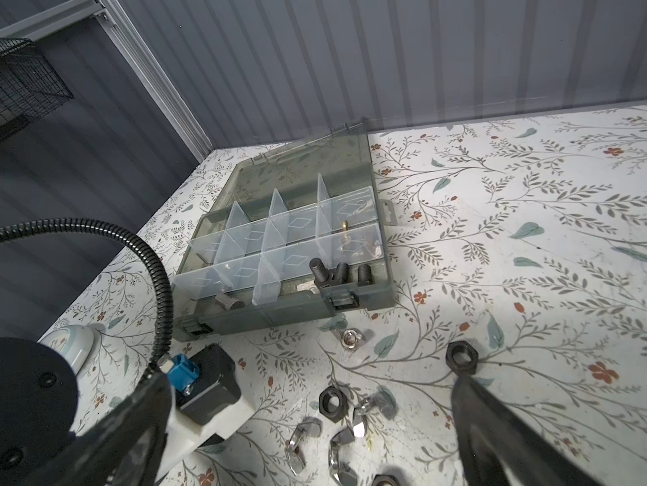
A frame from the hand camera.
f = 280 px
> Up or down in the image to point at the large dark nut located at (333, 415)?
[A] up
[B] down
B
> fingertips to the grey-green plastic organizer case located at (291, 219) under 5 inches?
[A] No
[B] Yes
A
> The large dark nut located at (333, 415) — how far ahead of the fingertips along the approach axis?
[A] 3.6 inches
[B] 2.4 inches
A
> Relative to the gripper, how far over to the left or right is the large dark nut located at (333, 415)?
right 0.6 inches
